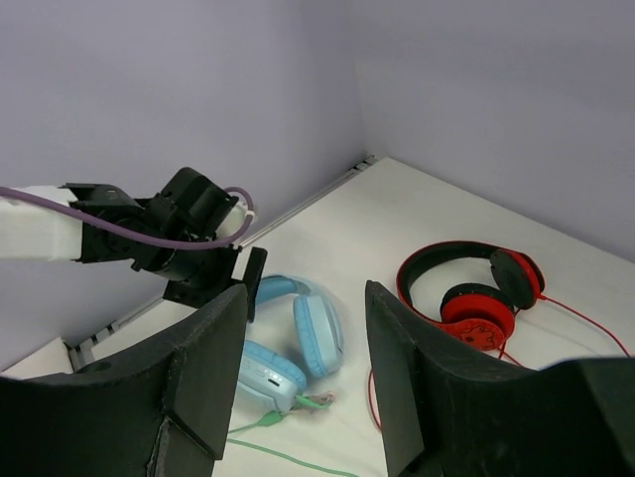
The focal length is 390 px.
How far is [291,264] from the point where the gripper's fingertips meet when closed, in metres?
0.552

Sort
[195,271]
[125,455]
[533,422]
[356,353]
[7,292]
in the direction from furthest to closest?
[7,292], [356,353], [195,271], [125,455], [533,422]

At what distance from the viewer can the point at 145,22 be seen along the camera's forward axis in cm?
55.8

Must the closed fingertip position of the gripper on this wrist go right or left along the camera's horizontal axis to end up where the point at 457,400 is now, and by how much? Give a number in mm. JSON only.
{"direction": "right", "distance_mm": 22}

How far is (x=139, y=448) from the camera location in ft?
0.205

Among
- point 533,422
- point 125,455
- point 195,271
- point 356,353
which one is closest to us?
point 533,422

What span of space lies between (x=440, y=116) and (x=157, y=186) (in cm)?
51.9

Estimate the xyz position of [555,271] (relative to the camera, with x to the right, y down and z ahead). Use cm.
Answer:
(34.9, 4.5, 57.5)

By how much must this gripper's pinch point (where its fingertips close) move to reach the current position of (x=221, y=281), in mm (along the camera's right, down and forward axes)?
(-116, 31, 336)

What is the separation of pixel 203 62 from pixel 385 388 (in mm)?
656

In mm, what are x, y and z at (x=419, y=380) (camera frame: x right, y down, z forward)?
(17, 24, 68)

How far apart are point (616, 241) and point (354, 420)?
462 mm

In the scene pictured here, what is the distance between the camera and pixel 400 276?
1.901 ft

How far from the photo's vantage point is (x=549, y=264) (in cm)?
58.6

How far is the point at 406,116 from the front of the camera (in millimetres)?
782

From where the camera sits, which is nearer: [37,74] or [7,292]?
[37,74]

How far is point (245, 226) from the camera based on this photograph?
0.468 meters

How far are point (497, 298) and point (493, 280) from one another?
123 mm

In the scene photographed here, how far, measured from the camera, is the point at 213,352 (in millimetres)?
99

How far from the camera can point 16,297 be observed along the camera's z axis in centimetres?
61.5

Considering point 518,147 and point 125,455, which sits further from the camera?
point 518,147

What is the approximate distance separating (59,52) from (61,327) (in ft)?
1.470

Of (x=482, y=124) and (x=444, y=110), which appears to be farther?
(x=444, y=110)

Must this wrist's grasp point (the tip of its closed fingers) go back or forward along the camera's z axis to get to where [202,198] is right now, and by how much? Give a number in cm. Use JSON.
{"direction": "forward", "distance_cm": 26.5}

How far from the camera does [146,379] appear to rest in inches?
2.54

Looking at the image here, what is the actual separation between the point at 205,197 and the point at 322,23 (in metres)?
0.495

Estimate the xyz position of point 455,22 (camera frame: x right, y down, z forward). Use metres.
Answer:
(0.208, -0.333, 0.590)
